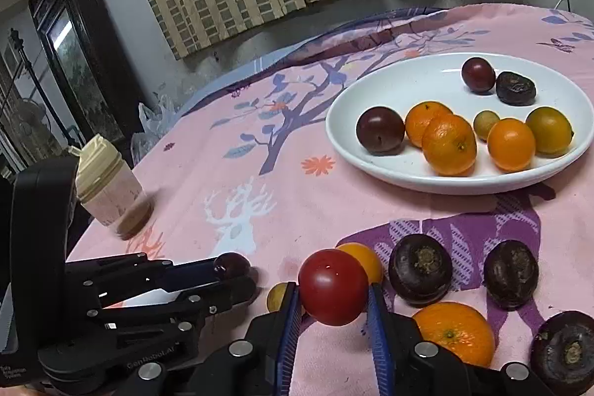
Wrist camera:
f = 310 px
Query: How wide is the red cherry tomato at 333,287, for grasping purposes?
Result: About 2.9 cm
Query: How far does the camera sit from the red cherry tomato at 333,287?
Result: About 12.3 cm
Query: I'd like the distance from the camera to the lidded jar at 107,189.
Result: About 28.4 cm
